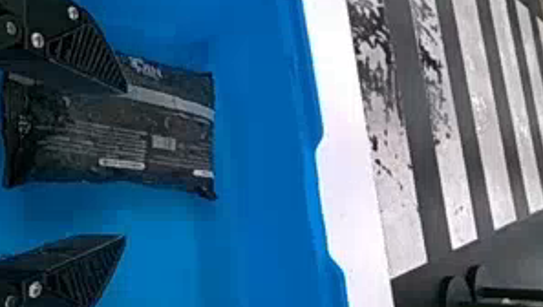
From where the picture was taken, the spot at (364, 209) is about forty-one centimetres away.
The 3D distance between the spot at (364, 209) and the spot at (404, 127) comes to one hundred eighty-six centimetres.
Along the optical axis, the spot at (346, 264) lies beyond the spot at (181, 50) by eight centimetres.
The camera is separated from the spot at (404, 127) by two hundred fifteen centimetres.
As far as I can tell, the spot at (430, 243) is two hundred fourteen centimetres from the camera.
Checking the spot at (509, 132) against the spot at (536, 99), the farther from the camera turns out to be the spot at (536, 99).
